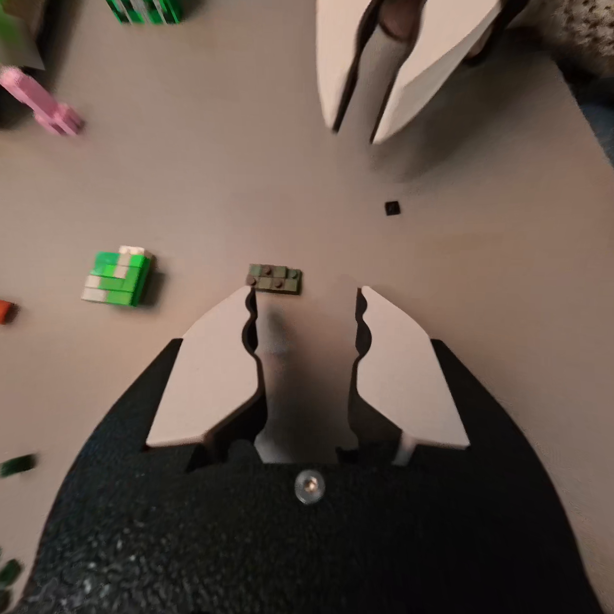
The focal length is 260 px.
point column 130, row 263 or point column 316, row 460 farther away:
point column 130, row 263
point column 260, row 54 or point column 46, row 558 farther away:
point column 260, row 54
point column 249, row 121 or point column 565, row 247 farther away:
point column 249, row 121
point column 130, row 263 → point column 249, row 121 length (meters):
0.142
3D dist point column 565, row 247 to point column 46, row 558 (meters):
0.235
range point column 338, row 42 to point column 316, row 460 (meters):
0.189
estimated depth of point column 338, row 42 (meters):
0.105
